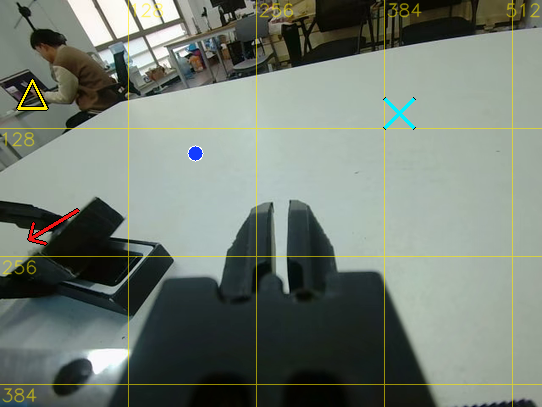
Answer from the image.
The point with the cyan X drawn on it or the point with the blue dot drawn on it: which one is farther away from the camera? The point with the blue dot drawn on it.
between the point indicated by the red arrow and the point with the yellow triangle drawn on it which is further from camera The point with the yellow triangle drawn on it.
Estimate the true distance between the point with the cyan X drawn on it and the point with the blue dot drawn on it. ~27 cm.
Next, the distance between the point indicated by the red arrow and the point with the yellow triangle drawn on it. ~336 cm.
